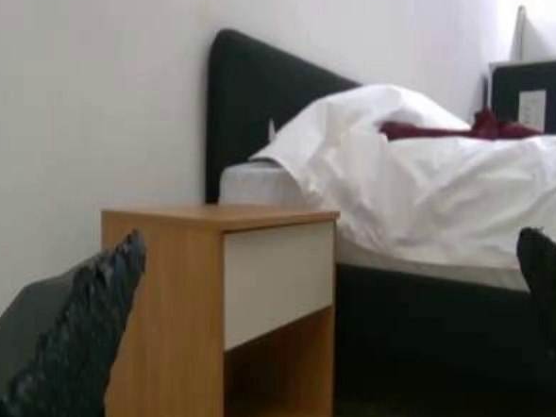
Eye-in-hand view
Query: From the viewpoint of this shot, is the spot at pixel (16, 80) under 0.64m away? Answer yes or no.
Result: no
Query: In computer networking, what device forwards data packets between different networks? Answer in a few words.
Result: A router
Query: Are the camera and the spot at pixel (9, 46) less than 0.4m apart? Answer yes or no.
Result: no
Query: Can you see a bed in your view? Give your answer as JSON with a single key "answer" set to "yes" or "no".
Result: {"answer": "yes"}
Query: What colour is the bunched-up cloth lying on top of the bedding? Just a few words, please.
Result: Dark red
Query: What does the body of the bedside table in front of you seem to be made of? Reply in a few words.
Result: Wood or wood-effect board
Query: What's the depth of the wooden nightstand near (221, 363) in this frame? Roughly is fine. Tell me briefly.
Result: Depth: 0.73m.
